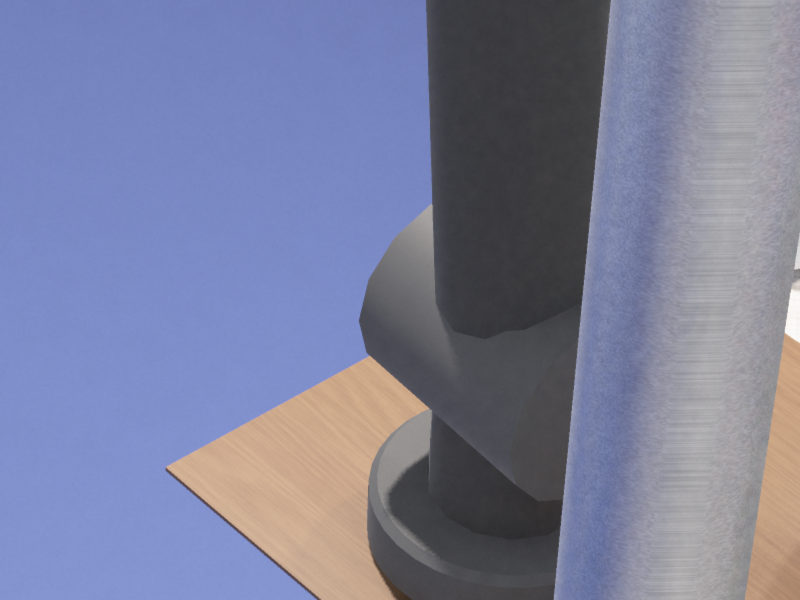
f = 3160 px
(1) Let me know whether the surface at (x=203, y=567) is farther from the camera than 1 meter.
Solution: Yes
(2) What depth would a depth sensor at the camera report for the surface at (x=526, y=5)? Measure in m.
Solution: Looks like 1.27 meters.
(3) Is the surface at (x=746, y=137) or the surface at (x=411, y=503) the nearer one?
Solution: The surface at (x=746, y=137) is the nearer one.
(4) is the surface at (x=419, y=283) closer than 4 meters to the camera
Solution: Yes
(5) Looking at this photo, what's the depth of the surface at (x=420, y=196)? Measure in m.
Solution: Its depth is about 2.73 meters.
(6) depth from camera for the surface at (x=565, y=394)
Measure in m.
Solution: It's roughly 1.39 meters from the lens.
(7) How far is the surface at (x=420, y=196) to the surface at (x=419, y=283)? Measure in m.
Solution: Around 1.31 meters, point to point.
